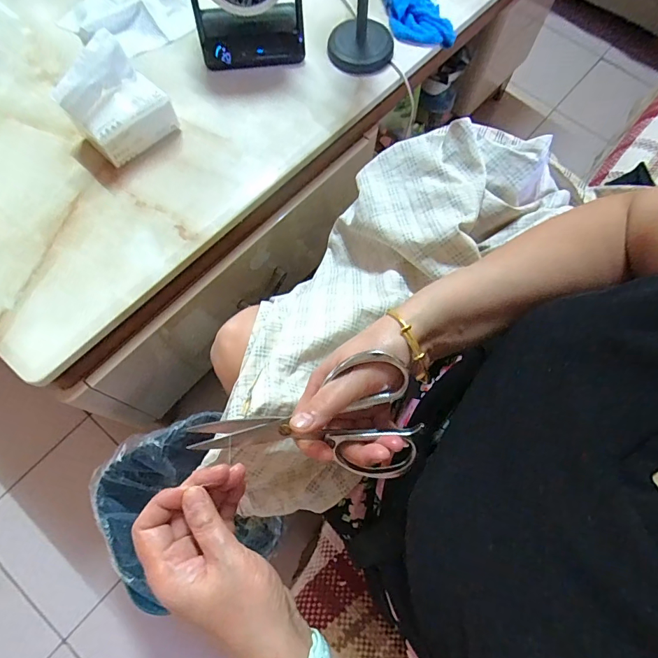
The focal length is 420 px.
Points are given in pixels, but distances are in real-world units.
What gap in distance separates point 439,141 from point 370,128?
28.1cm

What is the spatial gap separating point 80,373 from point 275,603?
1.437 ft

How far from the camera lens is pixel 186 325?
952mm

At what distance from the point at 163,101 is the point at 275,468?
0.527 metres

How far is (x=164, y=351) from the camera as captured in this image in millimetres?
935

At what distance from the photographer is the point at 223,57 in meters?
0.684

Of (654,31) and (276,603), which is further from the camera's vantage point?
(654,31)

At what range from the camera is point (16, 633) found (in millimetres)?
769

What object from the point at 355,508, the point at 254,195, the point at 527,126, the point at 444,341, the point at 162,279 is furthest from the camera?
the point at 527,126

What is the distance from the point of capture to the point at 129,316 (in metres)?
0.564

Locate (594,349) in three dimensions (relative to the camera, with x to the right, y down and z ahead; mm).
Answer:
(166, 14, 259)

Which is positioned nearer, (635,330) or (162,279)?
(635,330)

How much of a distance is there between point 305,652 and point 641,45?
2073mm

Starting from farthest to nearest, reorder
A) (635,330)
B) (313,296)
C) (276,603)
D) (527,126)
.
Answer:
(527,126) → (313,296) → (276,603) → (635,330)

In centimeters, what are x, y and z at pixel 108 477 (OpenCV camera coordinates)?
(-32.3, 21.8, 60.3)

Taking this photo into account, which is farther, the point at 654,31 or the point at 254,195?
the point at 654,31

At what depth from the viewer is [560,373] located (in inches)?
10.66

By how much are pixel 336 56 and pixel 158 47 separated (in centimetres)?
30.1

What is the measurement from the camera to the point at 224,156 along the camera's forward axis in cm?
63.4

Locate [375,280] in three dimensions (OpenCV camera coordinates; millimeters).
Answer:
(56, -57, 497)

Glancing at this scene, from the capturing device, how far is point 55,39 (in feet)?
2.338

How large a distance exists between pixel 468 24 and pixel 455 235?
634 mm

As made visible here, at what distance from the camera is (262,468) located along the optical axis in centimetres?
38.8
